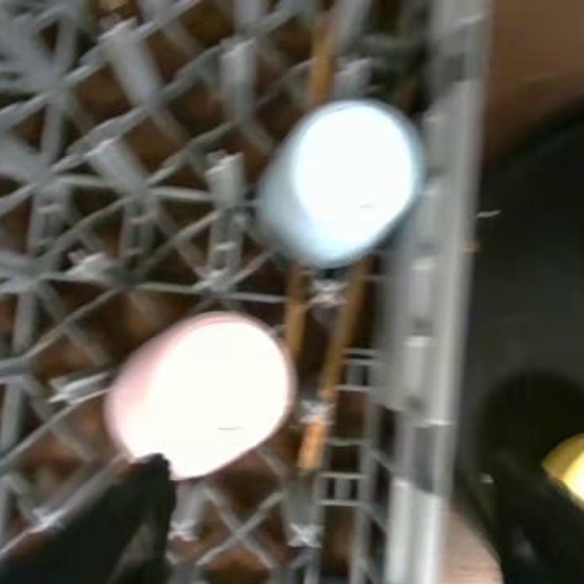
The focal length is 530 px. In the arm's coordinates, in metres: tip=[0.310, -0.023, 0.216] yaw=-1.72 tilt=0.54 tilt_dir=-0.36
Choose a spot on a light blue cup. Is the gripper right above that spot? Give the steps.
Light blue cup: at (339, 185)
Going straight down, the gripper lands at: (292, 393)
Gap right in the image ~ 0.018 m
Gap up in the image ~ 0.089 m
Image right, in the arm's axes = (cos(yaw), sin(yaw)) = (cos(-1.72), sin(-1.72)) = (-0.149, -0.989)
Image up, in the arm's axes = (-sin(yaw), cos(yaw)) = (0.989, -0.149)
Move = gap right * image right + gap up * image up = 0.018 * (-0.149, -0.989) + 0.089 * (0.989, -0.149) = (0.085, -0.031) m
Goal = tip + move = (0.310, -0.023) + (0.085, -0.031) = (0.395, -0.054) m
Distance to move = sqrt(0.085**2 + (-0.031)**2) = 0.090 m
Lined up (within 0.02 m)? 0.090 >= 0.02, so no
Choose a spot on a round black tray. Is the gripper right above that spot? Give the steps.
Round black tray: at (570, 375)
Going straight down, the gripper lands at: (292, 393)
Gap right in the image ~ 0.189 m
Gap up in the image ~ -0.002 m
Image right, in the arm's axes = (cos(yaw), sin(yaw)) = (cos(-1.72), sin(-1.72)) = (-0.149, -0.989)
Image up, in the arm's axes = (-sin(yaw), cos(yaw)) = (0.989, -0.149)
Move = gap right * image right + gap up * image up = 0.189 * (-0.149, -0.989) + (-0.002) * (0.989, -0.149) = (-0.030, -0.187) m
Goal = tip + move = (0.310, -0.023) + (-0.030, -0.187) = (0.280, -0.210) m
Distance to move = sqrt((-0.030)**2 + (-0.187)**2) = 0.189 m
Lined up (within 0.02 m)? 0.189 >= 0.02, so no
